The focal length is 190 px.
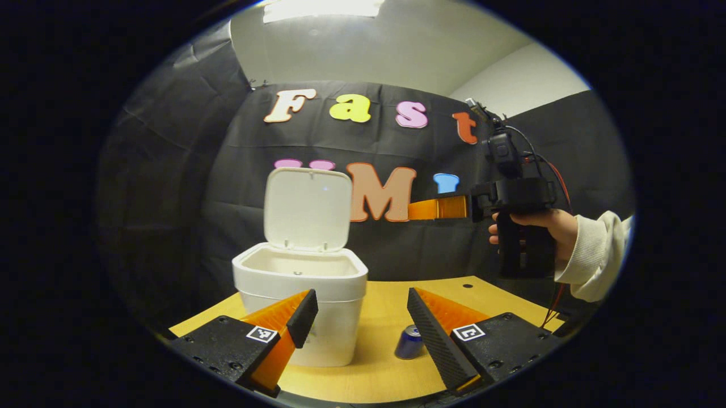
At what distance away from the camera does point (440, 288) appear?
66.9cm

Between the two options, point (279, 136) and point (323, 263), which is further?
point (279, 136)

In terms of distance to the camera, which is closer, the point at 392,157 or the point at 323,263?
the point at 323,263

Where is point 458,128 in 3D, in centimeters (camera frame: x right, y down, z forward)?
(55.1, -50.6, 84.3)

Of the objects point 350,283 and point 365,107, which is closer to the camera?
point 350,283

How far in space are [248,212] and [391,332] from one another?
0.846m

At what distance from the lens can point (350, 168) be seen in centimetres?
81.5

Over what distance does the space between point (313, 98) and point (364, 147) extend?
1.571 ft

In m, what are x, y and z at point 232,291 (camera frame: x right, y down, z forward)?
(-0.763, 0.569, 0.726)

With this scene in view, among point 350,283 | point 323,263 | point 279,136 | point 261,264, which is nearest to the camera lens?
point 350,283

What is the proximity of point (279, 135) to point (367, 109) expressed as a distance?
19.60 inches

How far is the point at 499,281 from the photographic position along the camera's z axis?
0.650m

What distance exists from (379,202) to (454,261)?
0.522 meters

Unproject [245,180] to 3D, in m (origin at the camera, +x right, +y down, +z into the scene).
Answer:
(-0.602, -0.149, 0.778)

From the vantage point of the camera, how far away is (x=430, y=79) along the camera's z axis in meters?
1.453

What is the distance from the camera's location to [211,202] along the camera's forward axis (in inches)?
28.74

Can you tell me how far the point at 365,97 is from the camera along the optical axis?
0.854 m

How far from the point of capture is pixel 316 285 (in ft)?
0.647

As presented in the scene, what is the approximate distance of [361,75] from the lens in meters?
1.555

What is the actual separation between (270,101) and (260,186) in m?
0.613

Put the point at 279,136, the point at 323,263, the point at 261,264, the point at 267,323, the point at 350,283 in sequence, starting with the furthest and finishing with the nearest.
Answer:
the point at 279,136, the point at 323,263, the point at 261,264, the point at 350,283, the point at 267,323

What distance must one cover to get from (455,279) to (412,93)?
1.229 m

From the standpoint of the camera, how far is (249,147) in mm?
786
